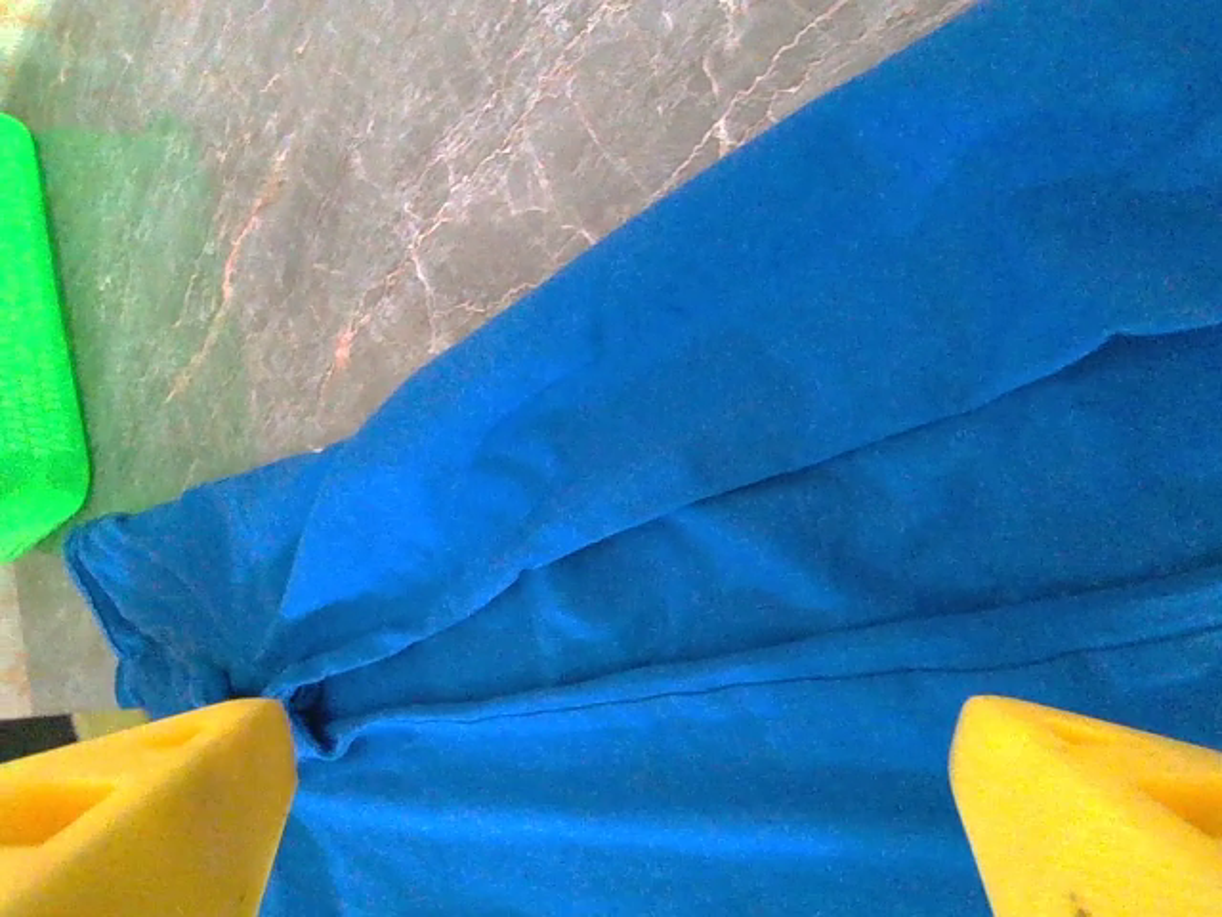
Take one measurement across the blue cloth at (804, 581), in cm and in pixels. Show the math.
True span ~ 18.4 cm
Edge pixels: (606, 242), (977, 877)
Apparent span = sqrt((977 - 606)**2 + (877 - 242)**2) = 735 px
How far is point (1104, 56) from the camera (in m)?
0.142
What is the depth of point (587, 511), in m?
0.229
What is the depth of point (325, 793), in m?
0.335
